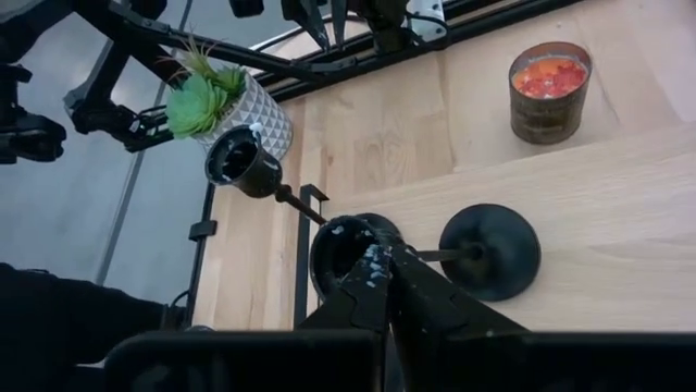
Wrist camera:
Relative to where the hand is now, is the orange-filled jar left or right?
Right.
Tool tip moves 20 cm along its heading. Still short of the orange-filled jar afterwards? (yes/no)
Yes.
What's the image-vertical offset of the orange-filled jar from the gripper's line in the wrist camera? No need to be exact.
Up 6 cm.
